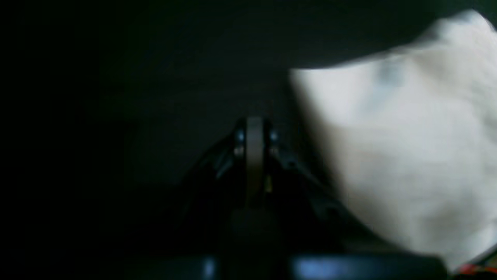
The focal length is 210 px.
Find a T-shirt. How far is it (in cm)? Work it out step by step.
Position in the image: (407, 148)
Opposite edges: (391, 49), (463, 263)
Apparent size = √((463 - 391)² + (263 - 49)²) = 226 px
True size ≈ 20.4 cm
Depth = focal length × true size / apparent size = 210 × 20.4 / 226 = 19.0 cm
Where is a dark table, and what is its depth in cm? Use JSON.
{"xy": [156, 78], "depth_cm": 17.0}
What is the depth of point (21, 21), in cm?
15.9
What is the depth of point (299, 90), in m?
0.18
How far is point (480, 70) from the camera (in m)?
0.19
